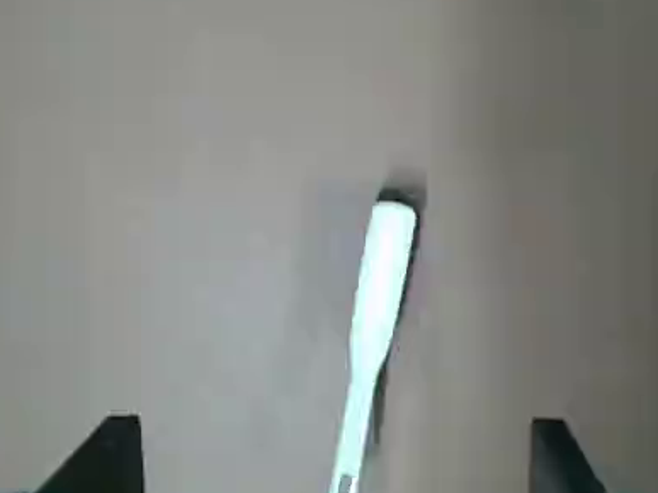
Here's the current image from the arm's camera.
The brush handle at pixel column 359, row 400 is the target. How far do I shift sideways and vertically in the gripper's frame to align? Left: 11mm; down: 152mm
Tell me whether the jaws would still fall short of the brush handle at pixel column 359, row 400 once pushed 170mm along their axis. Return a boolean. True
